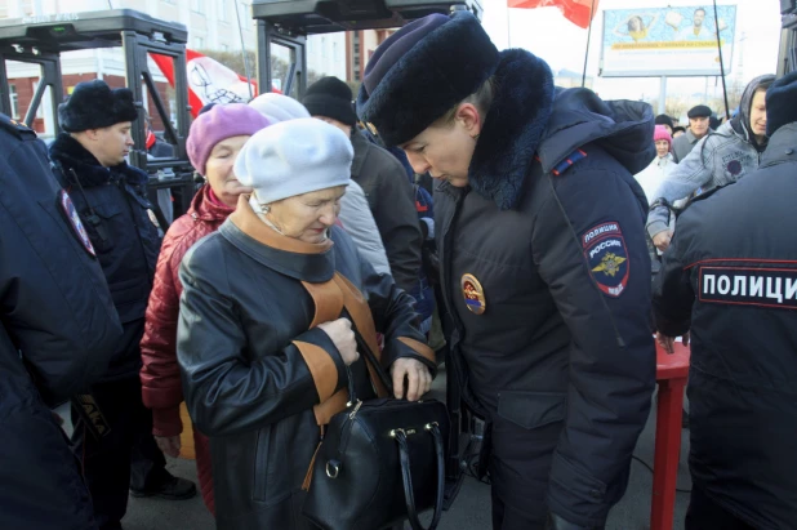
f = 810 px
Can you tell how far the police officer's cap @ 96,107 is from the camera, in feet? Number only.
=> 8.6
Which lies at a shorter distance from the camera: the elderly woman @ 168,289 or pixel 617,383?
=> pixel 617,383
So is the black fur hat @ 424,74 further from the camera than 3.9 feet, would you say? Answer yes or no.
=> Yes.
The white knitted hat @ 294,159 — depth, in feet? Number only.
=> 5.5
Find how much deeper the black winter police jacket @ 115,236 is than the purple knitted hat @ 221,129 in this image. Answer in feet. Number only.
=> 1.3
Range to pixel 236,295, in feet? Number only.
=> 5.3
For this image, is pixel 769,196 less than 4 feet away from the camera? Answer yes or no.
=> No.
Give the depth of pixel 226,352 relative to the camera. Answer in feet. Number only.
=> 5.3
